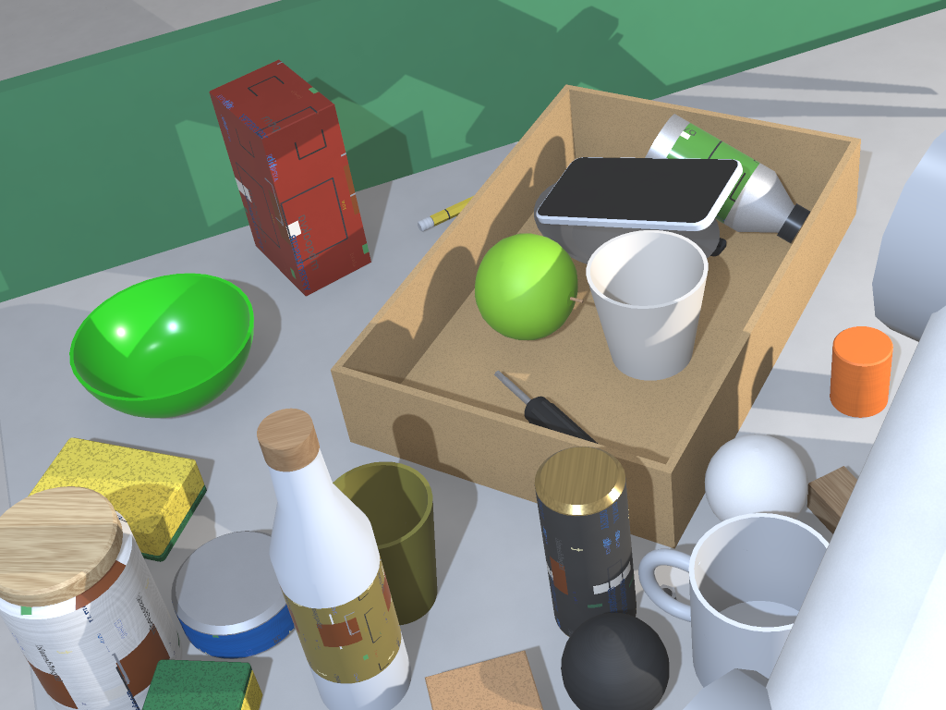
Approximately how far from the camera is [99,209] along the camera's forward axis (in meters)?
1.28

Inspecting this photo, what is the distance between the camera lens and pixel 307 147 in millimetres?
1101

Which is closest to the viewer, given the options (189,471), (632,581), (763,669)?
(763,669)

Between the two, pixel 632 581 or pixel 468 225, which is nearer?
pixel 632 581

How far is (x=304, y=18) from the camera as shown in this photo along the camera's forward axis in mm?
1233

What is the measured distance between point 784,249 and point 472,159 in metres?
0.31

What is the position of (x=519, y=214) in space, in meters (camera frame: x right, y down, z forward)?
(0.040, -0.119, 1.197)

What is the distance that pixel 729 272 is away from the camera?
1.13 metres

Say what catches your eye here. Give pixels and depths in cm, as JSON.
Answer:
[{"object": "ball", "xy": [615, 664], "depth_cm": 81.1}, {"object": "sponge", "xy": [133, 488], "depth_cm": 99.9}]

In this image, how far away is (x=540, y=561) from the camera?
947mm

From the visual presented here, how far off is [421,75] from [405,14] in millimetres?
65

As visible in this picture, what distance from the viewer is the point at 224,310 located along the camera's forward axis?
44.69 inches

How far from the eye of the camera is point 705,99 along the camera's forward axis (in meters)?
1.31

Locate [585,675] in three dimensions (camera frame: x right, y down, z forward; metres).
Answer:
(0.065, 0.185, 0.816)

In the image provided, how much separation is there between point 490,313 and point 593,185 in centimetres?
14.6

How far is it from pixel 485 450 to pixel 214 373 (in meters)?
0.22

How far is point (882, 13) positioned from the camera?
1441mm

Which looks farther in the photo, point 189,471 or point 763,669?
point 189,471
